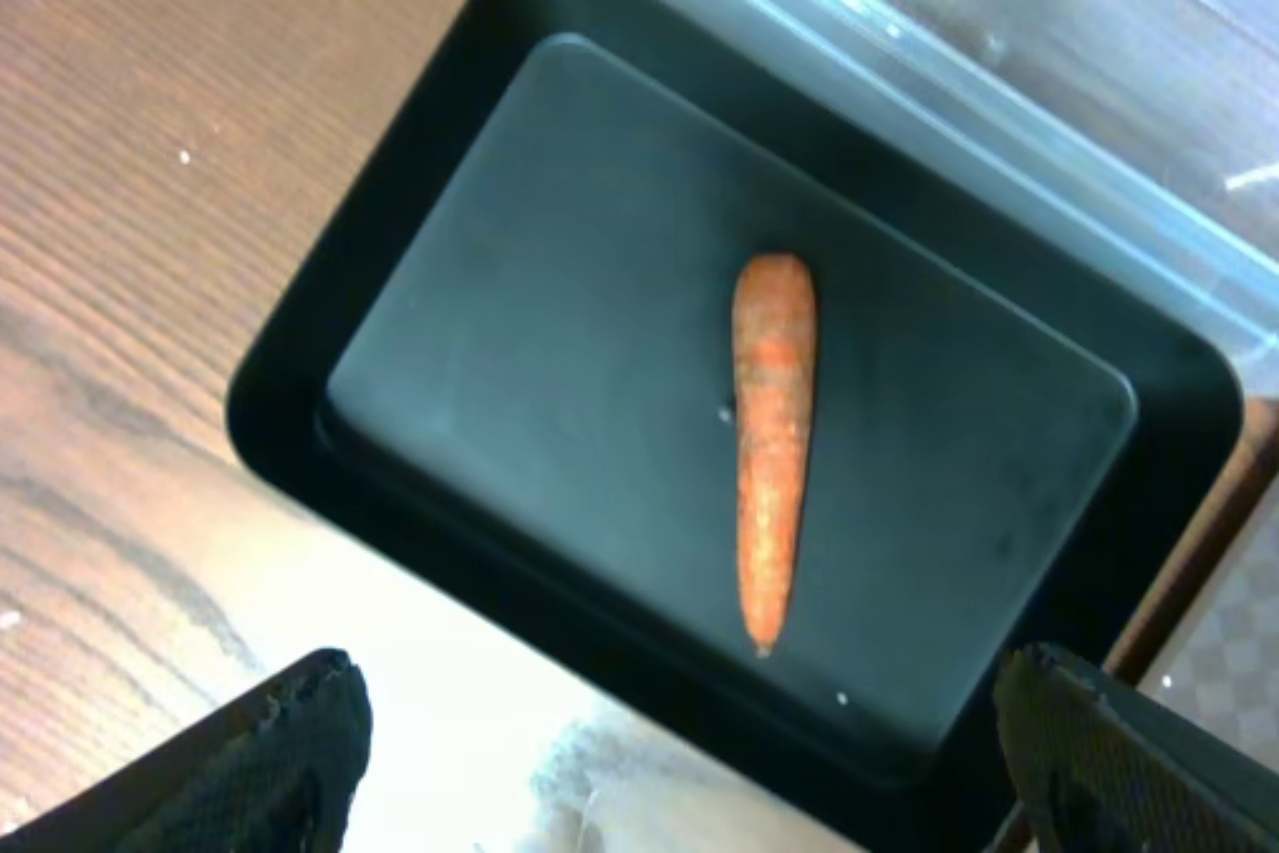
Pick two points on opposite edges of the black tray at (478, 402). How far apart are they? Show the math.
True span ≈ 26.9 cm
Edges: (361, 178), (1107, 642)
Span in the image = √((1107 - 361)² + (642 - 178)²) = 879 px
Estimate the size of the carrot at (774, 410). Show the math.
True span ≈ 12.8 cm
Edges: (774, 256), (774, 644)
Span in the image = 644 - 256 = 388 px
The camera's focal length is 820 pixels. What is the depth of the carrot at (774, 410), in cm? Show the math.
Distance from the camera = focal length · true span / span in the image = 820 · 12.8 / 388 = 27.1 cm
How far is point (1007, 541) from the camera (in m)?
0.284
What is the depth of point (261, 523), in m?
0.284
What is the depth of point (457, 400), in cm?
28.2
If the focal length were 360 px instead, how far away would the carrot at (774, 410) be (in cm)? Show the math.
Distance from the camera = focal length · true span / span in the image = 360 · 12.8 / 388 = 11.9 cm
